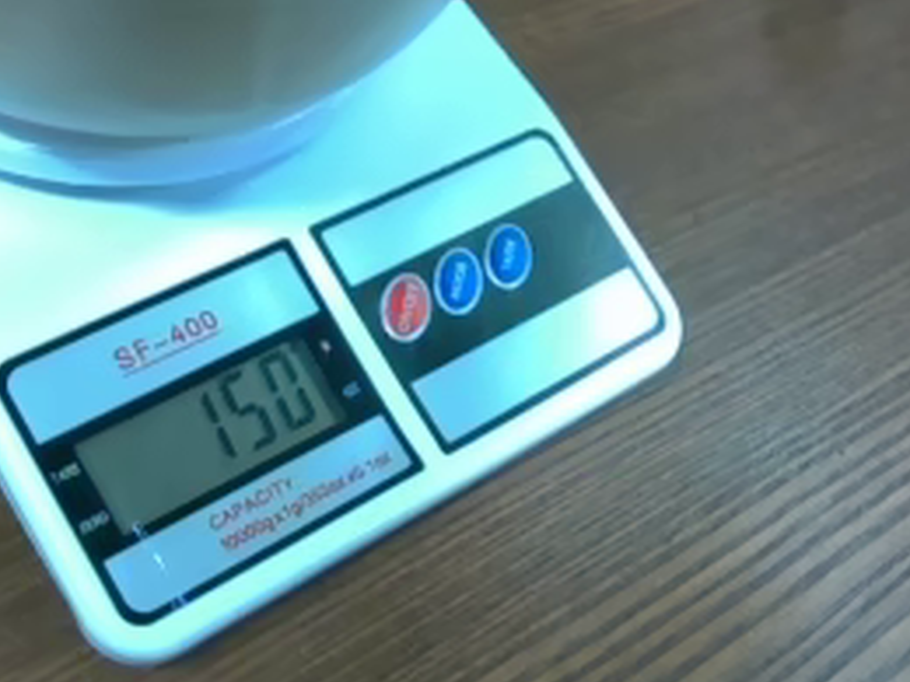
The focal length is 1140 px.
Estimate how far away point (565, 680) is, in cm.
23.8
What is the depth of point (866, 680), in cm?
25.5
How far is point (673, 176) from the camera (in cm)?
30.0
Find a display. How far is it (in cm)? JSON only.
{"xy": [243, 417], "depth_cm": 22.3}
